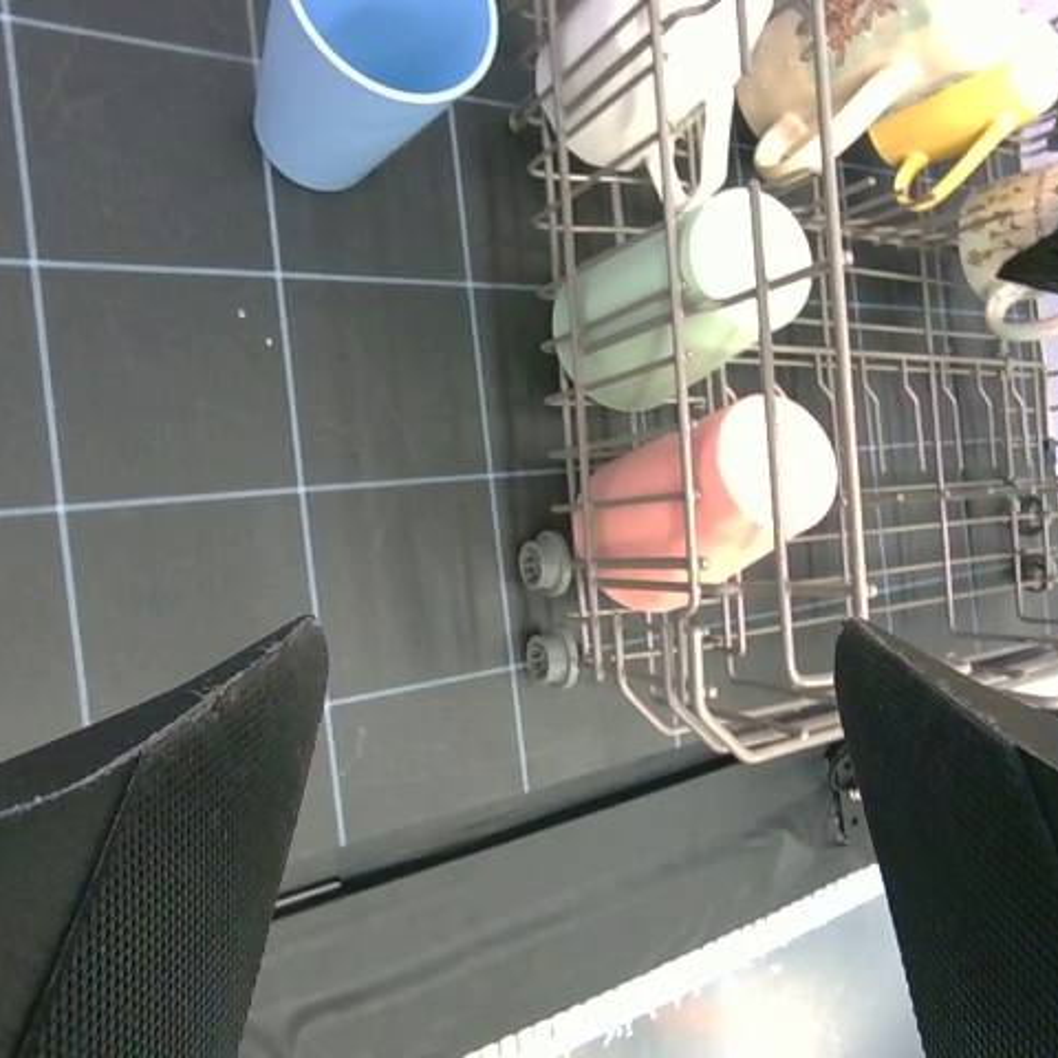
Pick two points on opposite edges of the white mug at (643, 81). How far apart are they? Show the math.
Real size: about 10.1 cm
Edge pixels: (541, 54), (732, 105)
Size in the image = sqrt((732 - 541)^2 + (105 - 54)^2) = 198 px
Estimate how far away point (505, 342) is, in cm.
49.5
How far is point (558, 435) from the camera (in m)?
0.513
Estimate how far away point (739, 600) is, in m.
0.543
